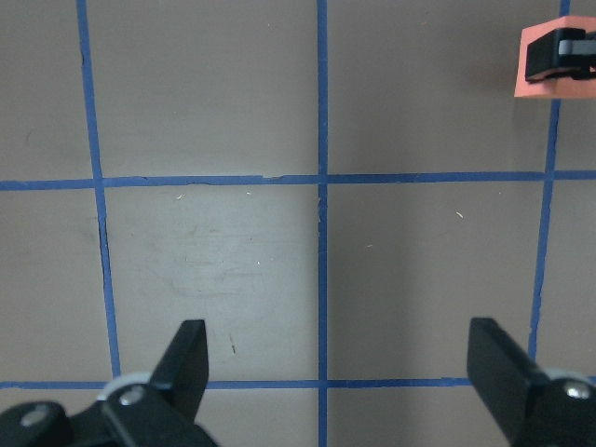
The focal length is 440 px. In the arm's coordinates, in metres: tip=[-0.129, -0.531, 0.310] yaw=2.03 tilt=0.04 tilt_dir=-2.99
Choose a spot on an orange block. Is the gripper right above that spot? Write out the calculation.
Orange block: pixel (563, 88)
Going straight down, the gripper lands at: (319, 209)
Error right in the picture ~ 0.198 m
Error up in the picture ~ 0.111 m
Picture right, in the arm's axes = (cos(yaw), sin(yaw)) = (cos(2.03), sin(2.03)) = (-0.443, 0.896)
Picture up, in the arm's axes = (-sin(yaw), cos(yaw)) = (-0.896, -0.443)
Move = error right * picture right + error up * picture up = 0.198 * (-0.443, 0.896) + 0.111 * (-0.896, -0.443) = (-0.187, 0.128) m
Target = tip + move = (-0.129, -0.531) + (-0.187, 0.128) = (-0.316, -0.403) m
Length of the move = sqrt((-0.187)**2 + 0.128**2) = 0.227 m
Lined up (within 0.02 m)? 0.227 >= 0.02, so no
